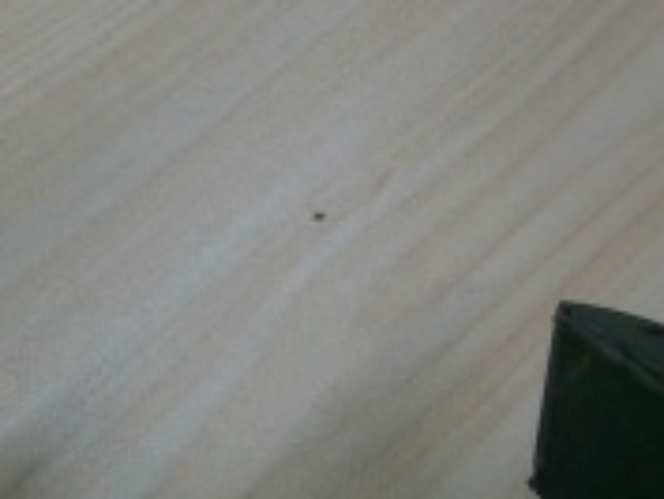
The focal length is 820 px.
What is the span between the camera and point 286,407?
0.124 metres

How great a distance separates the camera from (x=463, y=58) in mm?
160

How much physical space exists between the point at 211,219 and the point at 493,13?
0.070 m

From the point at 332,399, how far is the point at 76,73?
0.244ft

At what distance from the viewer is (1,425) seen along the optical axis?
11.4 cm

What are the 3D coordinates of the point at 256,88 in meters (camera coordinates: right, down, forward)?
(-0.014, -0.029, 0.149)

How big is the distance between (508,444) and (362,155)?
54 mm

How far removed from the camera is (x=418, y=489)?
0.122 m

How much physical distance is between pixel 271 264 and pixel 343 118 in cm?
3.2

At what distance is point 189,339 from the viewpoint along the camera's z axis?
0.126m

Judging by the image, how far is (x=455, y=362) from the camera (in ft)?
0.433

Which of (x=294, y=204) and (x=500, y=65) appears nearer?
(x=294, y=204)

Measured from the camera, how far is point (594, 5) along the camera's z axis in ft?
0.560

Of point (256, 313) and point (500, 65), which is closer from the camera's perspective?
point (256, 313)

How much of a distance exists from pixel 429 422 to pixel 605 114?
68 mm

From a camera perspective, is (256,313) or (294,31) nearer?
(256,313)

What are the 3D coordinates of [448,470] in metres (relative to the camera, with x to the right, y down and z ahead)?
(0.017, 0.033, 0.124)

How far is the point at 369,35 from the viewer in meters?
0.159

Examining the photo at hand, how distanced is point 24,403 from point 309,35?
0.086 meters

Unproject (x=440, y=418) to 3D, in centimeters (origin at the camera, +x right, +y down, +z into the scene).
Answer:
(1.6, 2.6, 12.8)

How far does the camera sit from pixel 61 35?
0.486 ft
